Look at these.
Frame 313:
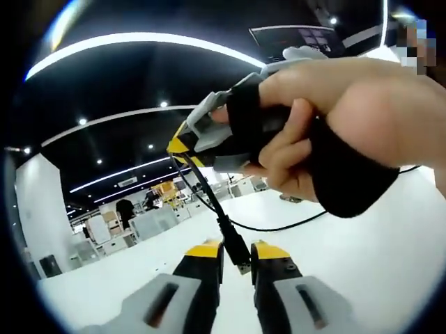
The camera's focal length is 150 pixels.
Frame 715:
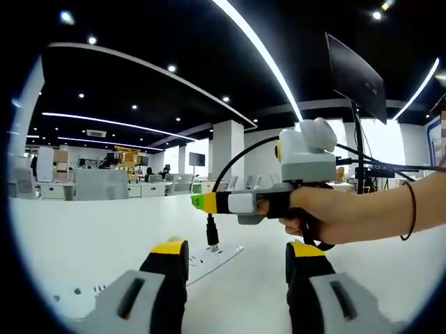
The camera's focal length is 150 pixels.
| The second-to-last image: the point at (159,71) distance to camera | 1.81 metres |
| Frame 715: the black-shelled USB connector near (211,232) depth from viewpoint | 0.20 metres |
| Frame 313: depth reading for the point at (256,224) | 0.42 metres |
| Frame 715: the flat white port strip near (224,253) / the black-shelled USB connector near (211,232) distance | 0.04 metres |
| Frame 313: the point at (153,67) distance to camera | 1.64 metres |
